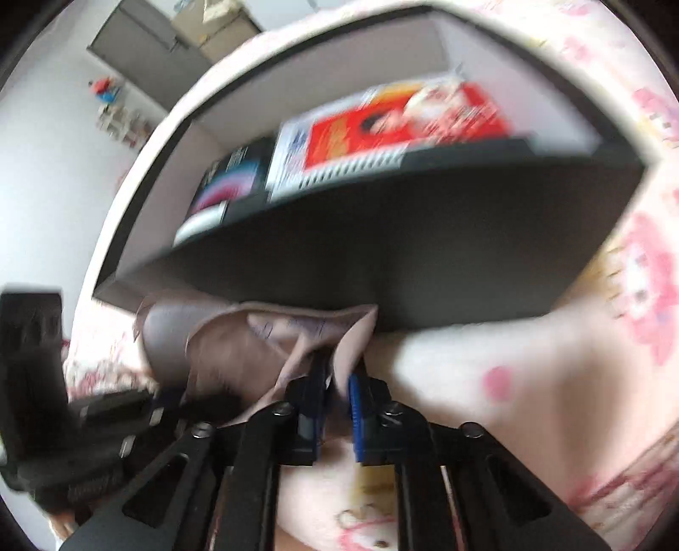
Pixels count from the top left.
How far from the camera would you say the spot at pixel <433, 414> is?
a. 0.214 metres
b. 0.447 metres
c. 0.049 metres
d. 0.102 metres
d
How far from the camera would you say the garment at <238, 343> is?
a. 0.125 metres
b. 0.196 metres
a
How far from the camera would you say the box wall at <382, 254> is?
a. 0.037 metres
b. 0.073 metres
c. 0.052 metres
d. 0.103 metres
b
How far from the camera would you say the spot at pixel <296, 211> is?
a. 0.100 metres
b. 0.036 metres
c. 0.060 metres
c
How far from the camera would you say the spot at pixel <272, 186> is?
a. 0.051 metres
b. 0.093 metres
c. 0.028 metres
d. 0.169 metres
d
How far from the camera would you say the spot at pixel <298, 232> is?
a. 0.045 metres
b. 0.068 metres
b
